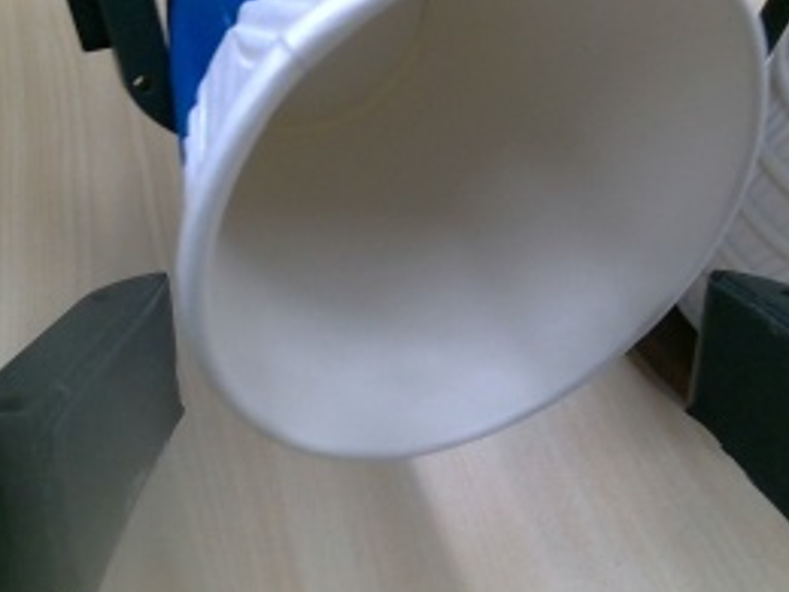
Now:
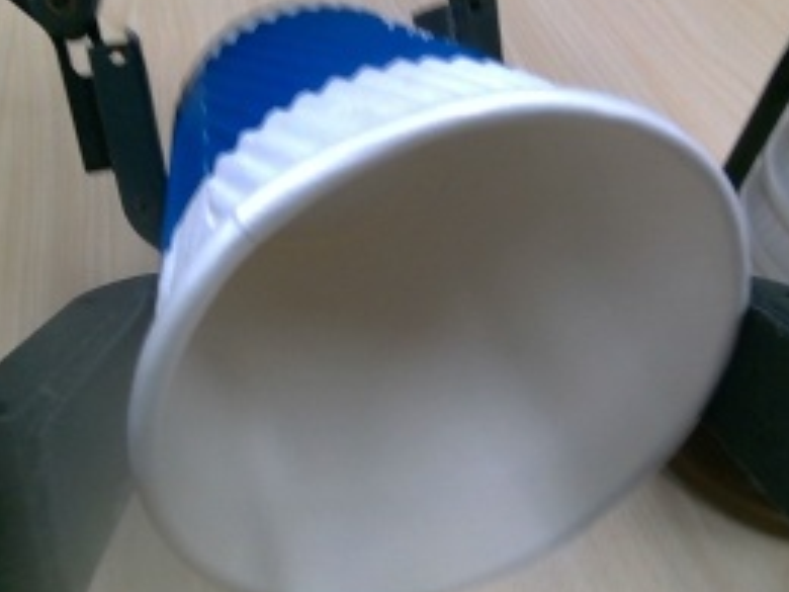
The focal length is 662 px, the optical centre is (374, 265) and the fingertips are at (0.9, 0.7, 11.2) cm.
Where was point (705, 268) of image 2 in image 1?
[722, 129]
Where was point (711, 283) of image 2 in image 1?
[725, 148]
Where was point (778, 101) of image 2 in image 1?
out of view
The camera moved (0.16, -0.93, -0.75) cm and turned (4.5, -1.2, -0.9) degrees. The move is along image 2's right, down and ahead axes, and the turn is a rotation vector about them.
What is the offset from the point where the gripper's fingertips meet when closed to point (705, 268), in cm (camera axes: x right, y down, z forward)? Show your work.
Same point in image 1: (722, 129)
Lens distortion: small
Corrected for the turn = (722, 129) rotated by (-4.5, 1.2, 0.9) degrees = (737, 187)
Disparity in y = 187 - 268 = -81 px
Pixels from centre = 187 - 265 = -78 px
Depth = (focal length * move down - pixels from centre * move ahead) / disparity = (662 * (-0.93) - (-78) * (-0.75)) / (-81) = (-615.66 - 58.5) / (-81) = -674.16 / (-81) = 8.3 cm
Right of the camera = (x - centre x) * depth / focal length = (705 - 374) * 8.3 / 662 = 4.2 cm
Down from the camera = (y - centre y) * depth / focal length = (268 - 265) * 8.3 / 662 = 0.0 cm
Offset = (right, down, depth) - fingertips = (4.2, 0.0, 8.3) - (0.9, 0.7, 11.2) = (3.3, -0.7, -2.9) cm
Would closing now pinch that exact spot? maybe
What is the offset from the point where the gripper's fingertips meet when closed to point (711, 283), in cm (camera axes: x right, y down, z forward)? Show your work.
Same point in image 1: (725, 148)
Lens distortion: small
Corrected for the turn = (725, 148) rotated by (-4.5, 1.2, 0.9) degrees = (741, 206)
Disparity in y = 206 - 283 = -77 px
Pixels from centre = 206 - 265 = -59 px
Depth = (focal length * move down - pixels from centre * move ahead) / disparity = (662 * (-0.93) - (-59) * (-0.75)) / (-77) = (-615.66 - 44.25) / (-77) = -659.91 / (-77) = 8.6 cm
Right of the camera = (x - centre x) * depth / focal length = (711 - 374) * 8.6 / 662 = 4.4 cm
Down from the camera = (y - centre y) * depth / focal length = (283 - 265) * 8.6 / 662 = 0.2 cm
Offset = (right, down, depth) - fingertips = (4.4, 0.2, 8.6) - (0.9, 0.7, 11.2) = (3.5, -0.5, -2.6) cm
Would closing now pinch that exact spot? maybe
